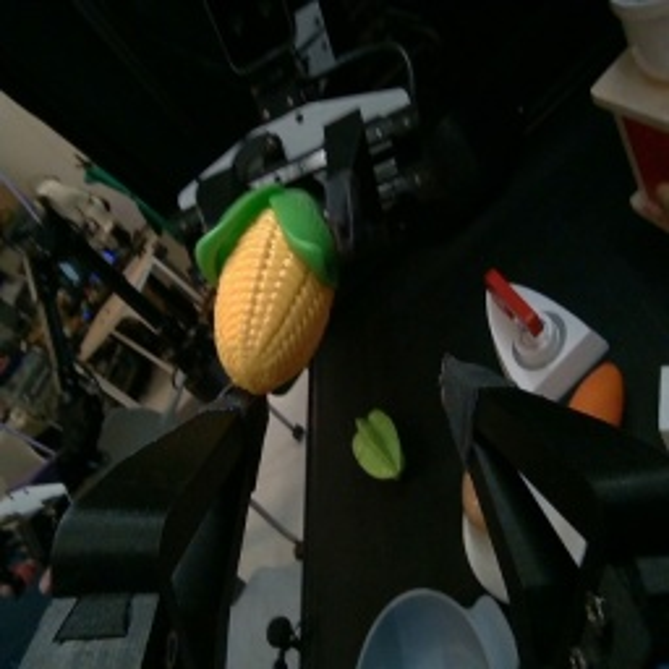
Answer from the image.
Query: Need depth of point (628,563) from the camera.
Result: 70 mm
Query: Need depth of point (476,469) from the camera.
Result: 121 mm
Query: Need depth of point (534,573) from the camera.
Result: 101 mm
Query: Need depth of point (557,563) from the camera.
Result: 103 mm
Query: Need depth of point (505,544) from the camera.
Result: 106 mm
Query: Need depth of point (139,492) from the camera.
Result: 78 mm
